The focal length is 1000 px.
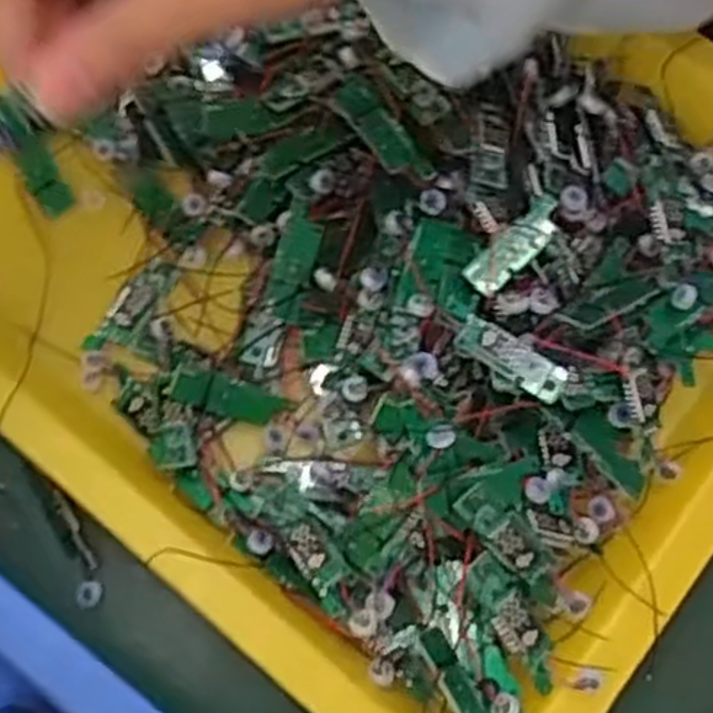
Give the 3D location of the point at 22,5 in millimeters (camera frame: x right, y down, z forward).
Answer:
(-78, -82, 224)

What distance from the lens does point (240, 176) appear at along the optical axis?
35.0 cm

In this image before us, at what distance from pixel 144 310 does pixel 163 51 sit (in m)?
0.130

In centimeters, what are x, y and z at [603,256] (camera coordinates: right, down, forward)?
(8.2, -3.4, 34.2)

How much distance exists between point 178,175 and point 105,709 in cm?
18.0

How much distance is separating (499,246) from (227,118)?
10.7 cm

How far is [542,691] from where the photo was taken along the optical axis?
12.02 inches

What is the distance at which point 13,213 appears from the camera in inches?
13.67

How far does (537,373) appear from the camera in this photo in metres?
0.313

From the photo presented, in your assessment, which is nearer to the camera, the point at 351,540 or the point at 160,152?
the point at 351,540

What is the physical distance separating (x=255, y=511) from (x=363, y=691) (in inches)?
2.51

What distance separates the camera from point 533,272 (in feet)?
1.055

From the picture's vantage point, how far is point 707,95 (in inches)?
14.34

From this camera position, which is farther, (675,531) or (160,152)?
(160,152)

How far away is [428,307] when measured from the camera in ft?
1.027

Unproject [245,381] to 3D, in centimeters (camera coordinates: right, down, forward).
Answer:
(-3.8, 0.8, 33.8)

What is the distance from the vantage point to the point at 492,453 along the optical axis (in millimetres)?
318

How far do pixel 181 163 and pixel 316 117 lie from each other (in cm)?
5.3

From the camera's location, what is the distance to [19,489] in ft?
1.099
